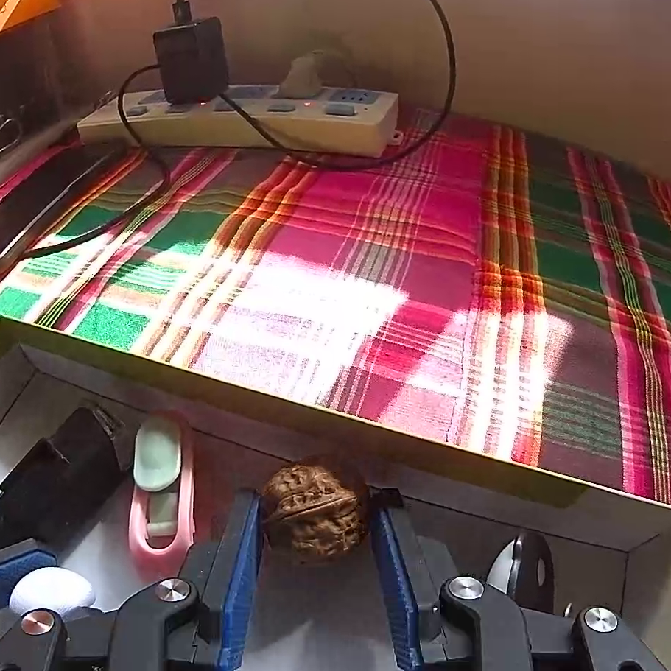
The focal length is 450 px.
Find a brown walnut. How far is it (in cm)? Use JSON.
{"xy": [314, 515], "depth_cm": 10.8}
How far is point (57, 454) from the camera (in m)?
0.122
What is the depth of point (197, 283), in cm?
19.5
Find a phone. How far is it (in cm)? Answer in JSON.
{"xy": [44, 213], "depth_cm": 23.1}
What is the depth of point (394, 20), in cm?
27.4
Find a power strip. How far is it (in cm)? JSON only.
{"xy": [292, 125], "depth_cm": 25.9}
